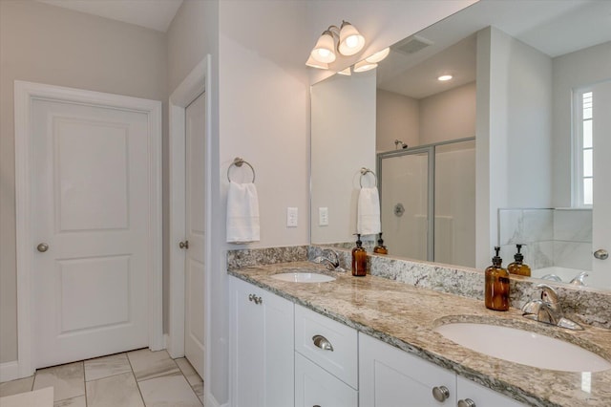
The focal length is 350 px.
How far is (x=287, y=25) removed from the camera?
7.00 feet

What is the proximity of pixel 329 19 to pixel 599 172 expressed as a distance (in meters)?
1.60

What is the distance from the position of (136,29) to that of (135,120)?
72 centimetres

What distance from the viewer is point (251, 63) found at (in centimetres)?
197

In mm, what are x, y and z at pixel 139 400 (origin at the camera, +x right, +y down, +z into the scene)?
(-1001, 1192, 2102)

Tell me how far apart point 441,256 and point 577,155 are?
594 mm

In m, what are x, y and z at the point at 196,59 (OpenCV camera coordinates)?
(-0.69, -0.91, 2.19)

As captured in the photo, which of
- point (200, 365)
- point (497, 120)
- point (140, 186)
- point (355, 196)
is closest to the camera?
point (497, 120)

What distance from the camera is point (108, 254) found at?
2.73m

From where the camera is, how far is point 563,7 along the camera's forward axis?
43.7 inches

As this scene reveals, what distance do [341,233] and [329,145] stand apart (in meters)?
0.53

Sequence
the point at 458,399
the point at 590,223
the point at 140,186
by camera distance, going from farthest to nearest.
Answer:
the point at 140,186 → the point at 590,223 → the point at 458,399

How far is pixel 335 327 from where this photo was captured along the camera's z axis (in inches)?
44.3

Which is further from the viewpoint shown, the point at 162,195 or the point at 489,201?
the point at 162,195

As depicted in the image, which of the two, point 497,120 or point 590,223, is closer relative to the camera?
point 590,223

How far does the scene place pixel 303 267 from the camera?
6.30 ft

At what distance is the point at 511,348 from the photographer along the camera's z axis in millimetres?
1011

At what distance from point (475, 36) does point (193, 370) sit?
2.63 metres

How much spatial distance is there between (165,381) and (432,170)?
2.16 m

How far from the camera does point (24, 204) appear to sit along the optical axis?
238 centimetres

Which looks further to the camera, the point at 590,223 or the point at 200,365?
the point at 200,365

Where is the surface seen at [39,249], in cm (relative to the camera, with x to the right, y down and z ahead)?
(-189, 33, 248)

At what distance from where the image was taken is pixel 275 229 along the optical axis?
6.78ft
